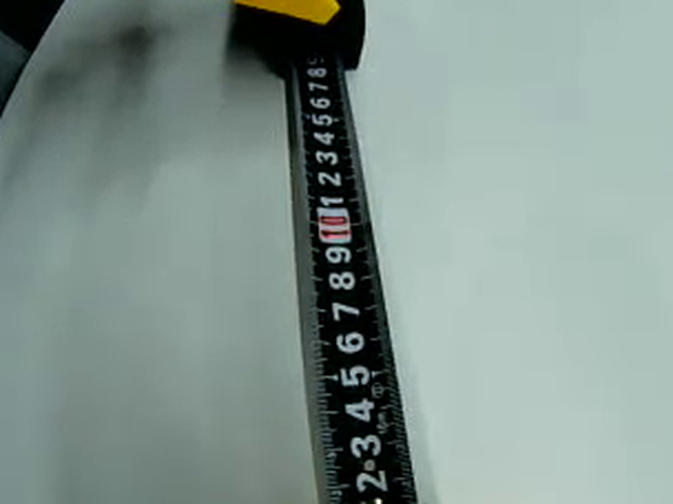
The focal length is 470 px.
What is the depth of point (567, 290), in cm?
15.5
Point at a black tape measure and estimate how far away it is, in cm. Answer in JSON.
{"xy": [357, 403], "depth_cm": 12.2}
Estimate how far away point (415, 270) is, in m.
0.156
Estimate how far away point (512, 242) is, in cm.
16.1
